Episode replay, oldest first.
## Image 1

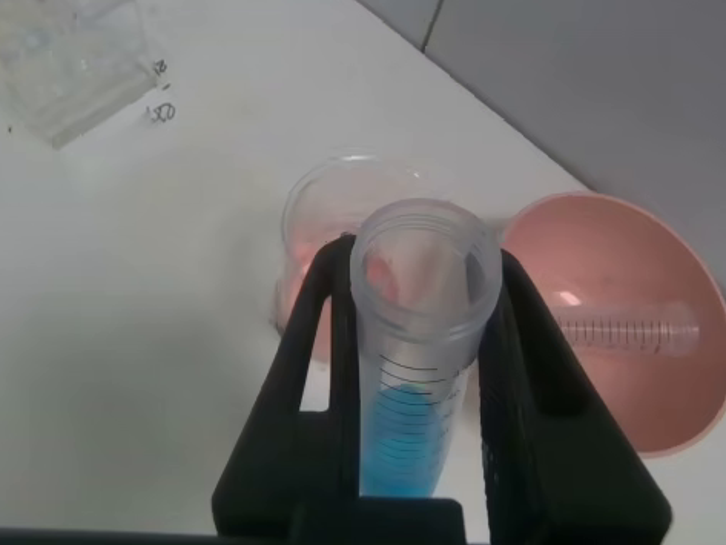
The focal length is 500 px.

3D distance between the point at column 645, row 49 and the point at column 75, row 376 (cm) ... 37.8
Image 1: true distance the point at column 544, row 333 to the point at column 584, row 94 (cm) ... 30.6
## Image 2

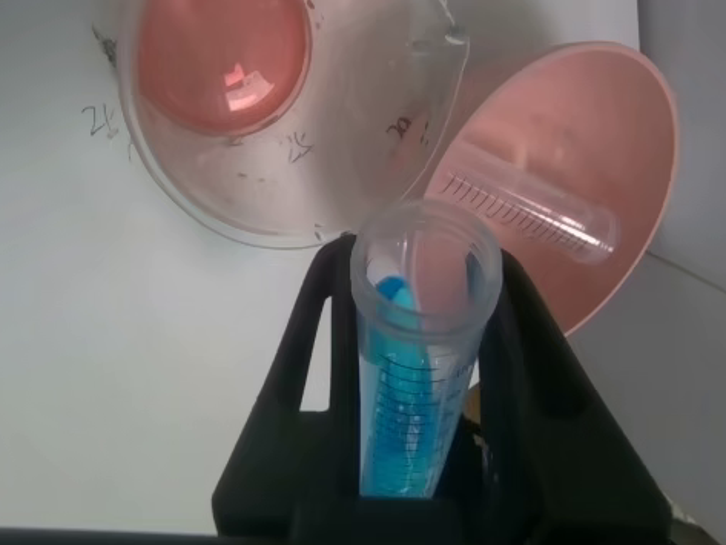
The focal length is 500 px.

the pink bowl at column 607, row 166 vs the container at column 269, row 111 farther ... pink bowl
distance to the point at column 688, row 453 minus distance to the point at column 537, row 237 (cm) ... 18.2
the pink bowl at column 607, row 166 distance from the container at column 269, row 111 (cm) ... 17.4
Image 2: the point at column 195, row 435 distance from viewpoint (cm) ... 28.5
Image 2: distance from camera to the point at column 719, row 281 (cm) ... 35.7
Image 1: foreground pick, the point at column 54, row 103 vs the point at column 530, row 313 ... point at column 530, row 313
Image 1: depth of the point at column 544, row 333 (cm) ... 9.2
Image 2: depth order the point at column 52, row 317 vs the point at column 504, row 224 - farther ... point at column 504, row 224
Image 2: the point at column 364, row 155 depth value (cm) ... 24.8
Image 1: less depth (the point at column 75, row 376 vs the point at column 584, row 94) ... point at column 75, row 376
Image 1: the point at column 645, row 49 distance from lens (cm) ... 29.6
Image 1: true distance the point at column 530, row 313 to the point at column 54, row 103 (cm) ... 31.8
